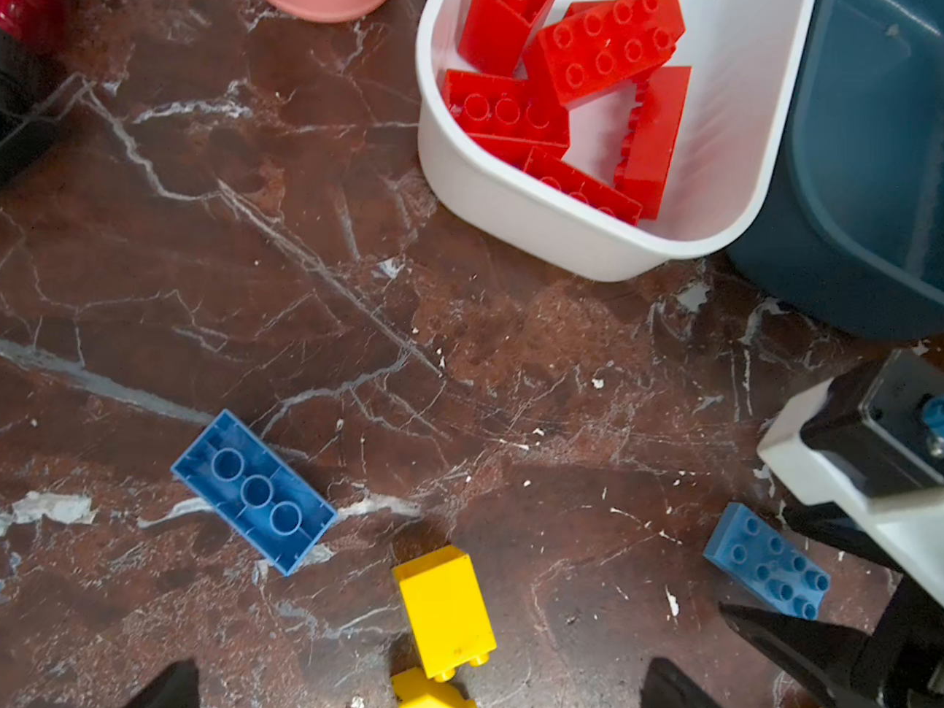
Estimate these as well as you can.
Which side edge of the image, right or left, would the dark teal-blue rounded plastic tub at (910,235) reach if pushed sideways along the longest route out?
left
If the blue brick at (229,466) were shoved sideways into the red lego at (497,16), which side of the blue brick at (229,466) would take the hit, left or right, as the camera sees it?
right
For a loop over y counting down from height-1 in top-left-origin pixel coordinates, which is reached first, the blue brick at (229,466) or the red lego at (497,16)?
the blue brick
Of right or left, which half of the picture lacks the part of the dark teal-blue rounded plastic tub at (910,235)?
left
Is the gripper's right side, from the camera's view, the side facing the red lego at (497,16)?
yes
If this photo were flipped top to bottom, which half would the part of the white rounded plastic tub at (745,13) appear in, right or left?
right
